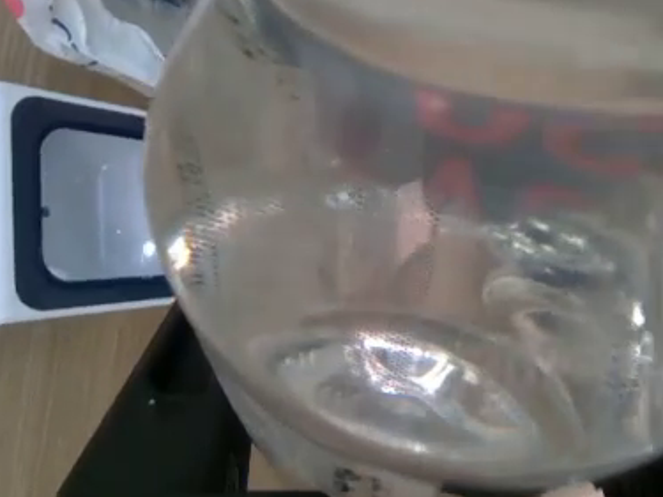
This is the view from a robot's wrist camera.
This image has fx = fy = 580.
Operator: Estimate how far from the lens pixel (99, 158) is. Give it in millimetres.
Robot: 277 millimetres
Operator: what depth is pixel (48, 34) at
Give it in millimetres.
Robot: 252 millimetres
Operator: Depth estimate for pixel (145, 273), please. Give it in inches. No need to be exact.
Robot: 11 inches
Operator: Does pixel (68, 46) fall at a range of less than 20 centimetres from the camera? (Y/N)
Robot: N
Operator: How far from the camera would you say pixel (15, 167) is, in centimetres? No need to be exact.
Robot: 23 centimetres
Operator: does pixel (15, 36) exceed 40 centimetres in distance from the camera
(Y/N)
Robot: N
